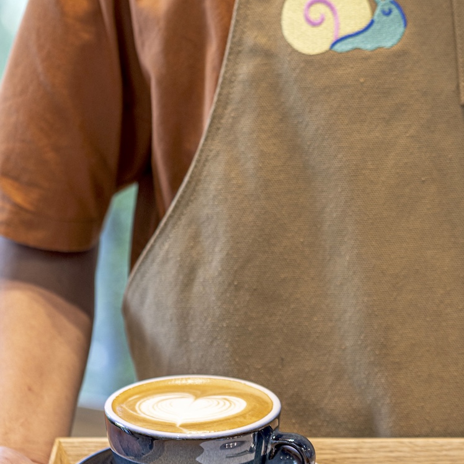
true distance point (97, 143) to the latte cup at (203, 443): 0.3 metres.
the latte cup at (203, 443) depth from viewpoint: 1.1 metres.
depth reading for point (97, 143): 1.3 metres.
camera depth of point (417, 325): 1.3 metres.
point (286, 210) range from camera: 1.3 metres.
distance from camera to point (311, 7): 1.2 metres.
